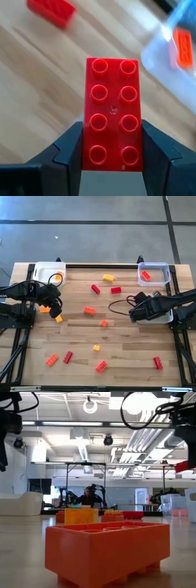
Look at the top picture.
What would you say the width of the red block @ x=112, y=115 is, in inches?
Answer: 1.2 in
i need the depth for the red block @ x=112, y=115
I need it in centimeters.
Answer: 9.5 cm
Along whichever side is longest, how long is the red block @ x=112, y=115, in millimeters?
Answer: 62 mm
